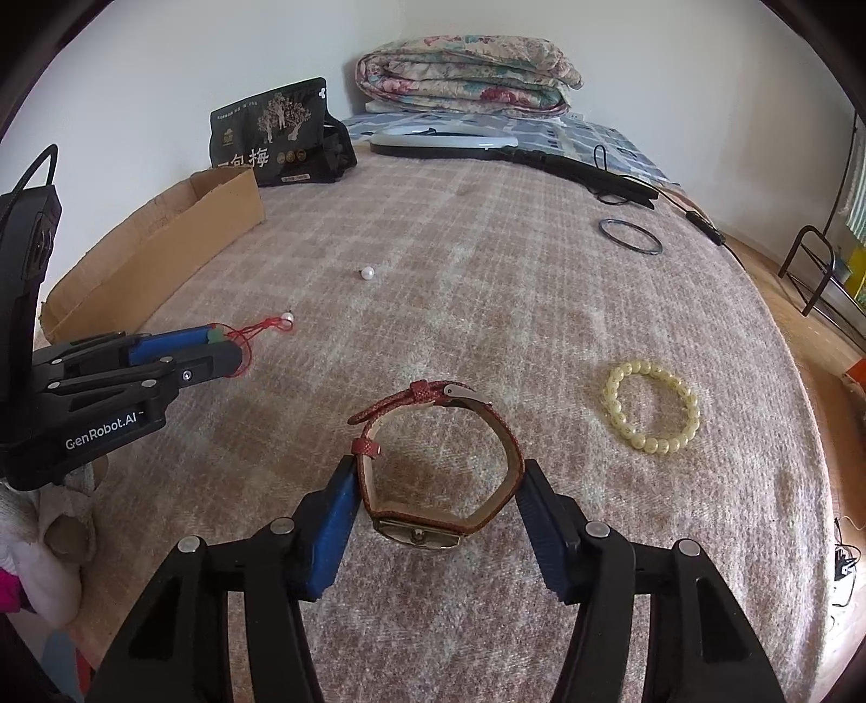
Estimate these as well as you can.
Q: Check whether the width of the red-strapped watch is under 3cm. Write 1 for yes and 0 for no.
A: 0
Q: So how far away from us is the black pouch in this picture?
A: 32.0cm
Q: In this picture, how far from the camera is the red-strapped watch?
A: 9.9cm
